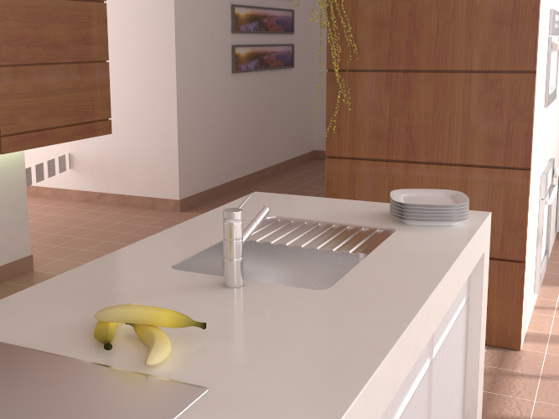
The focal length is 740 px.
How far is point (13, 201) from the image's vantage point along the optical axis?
4.20 m

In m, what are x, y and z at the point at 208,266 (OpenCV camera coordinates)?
(-0.19, 0.15, 1.97)

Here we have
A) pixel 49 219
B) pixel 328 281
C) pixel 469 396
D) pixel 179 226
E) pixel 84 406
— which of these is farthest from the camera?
pixel 49 219

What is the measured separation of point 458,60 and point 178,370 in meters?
2.31

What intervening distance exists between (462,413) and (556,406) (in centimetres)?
64

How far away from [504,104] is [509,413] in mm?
1227

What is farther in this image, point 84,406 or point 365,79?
point 365,79

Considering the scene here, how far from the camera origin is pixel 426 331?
1.58 meters

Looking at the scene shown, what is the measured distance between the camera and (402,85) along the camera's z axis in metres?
3.27

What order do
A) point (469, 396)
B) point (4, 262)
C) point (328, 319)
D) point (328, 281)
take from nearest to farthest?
point (328, 319) → point (328, 281) → point (469, 396) → point (4, 262)

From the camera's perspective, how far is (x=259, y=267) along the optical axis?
2.06 metres

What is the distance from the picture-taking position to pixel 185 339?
4.46ft

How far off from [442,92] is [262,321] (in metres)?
2.03

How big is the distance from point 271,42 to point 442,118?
14.0ft

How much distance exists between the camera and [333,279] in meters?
1.98

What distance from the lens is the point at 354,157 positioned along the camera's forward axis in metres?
3.44

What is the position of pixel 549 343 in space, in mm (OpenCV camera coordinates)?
(1193, 593, 3387)

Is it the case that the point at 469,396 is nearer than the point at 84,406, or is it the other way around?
the point at 84,406

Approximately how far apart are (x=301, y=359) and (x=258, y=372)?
89 mm

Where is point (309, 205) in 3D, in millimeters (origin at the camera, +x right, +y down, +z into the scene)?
(99, -13, 2457)

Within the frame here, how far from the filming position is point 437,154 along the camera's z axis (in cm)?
327

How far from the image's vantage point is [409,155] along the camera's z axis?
10.9 ft

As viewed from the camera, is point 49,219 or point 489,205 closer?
point 489,205
